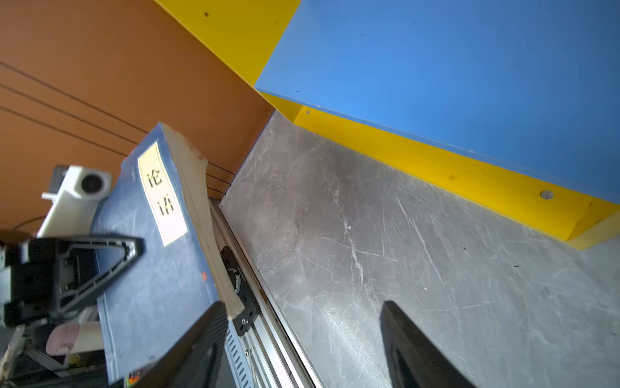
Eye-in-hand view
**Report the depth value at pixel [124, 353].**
Close to 19.0 centimetres.

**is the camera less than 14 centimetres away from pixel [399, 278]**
Nope

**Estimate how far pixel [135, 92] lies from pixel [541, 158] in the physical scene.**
Estimated: 67.6 centimetres.

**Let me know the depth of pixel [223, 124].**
Its depth is about 64.3 centimetres.

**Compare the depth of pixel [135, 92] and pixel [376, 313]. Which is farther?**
Pixel [135, 92] is the more distant one.

